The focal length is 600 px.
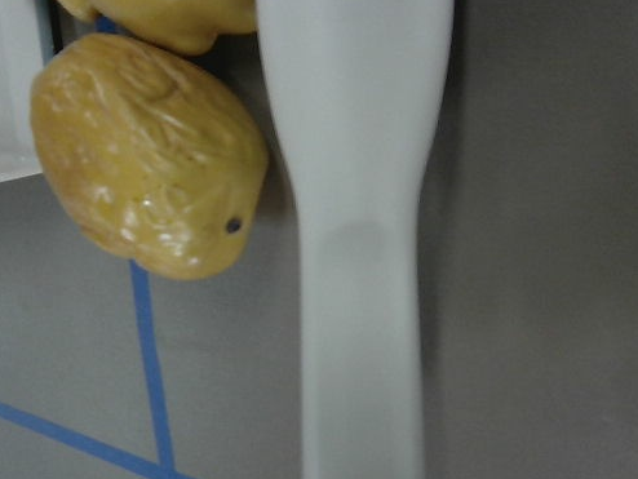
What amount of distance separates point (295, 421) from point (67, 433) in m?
0.15

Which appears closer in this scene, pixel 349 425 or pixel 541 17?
pixel 349 425

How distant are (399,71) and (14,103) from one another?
0.20 m

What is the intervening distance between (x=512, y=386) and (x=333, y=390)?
0.08 metres

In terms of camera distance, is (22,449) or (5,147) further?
(22,449)

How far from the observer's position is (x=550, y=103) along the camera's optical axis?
0.15 meters

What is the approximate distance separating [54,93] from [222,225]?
6.5 centimetres

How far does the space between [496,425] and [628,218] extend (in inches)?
2.85

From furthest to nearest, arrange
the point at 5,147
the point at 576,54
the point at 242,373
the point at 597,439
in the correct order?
1. the point at 5,147
2. the point at 242,373
3. the point at 597,439
4. the point at 576,54

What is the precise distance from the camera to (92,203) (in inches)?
6.76

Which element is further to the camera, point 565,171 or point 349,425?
point 565,171

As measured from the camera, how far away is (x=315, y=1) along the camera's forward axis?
115mm

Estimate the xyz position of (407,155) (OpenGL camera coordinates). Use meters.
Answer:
(0.018, 0.017, -0.121)

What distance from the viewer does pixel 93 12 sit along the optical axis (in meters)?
0.21

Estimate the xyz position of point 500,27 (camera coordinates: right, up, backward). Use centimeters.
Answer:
(4.6, 5.4, -15.1)

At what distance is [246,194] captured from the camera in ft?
0.57

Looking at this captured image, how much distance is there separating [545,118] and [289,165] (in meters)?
0.07

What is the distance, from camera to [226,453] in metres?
0.25

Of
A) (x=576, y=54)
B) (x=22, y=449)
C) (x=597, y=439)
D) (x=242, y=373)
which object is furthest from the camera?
(x=22, y=449)

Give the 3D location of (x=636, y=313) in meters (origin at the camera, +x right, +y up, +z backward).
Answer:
(0.079, -0.018, -0.153)

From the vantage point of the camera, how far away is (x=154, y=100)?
16.8 centimetres

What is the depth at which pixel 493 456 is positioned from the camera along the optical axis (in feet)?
0.60

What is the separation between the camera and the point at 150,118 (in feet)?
0.54
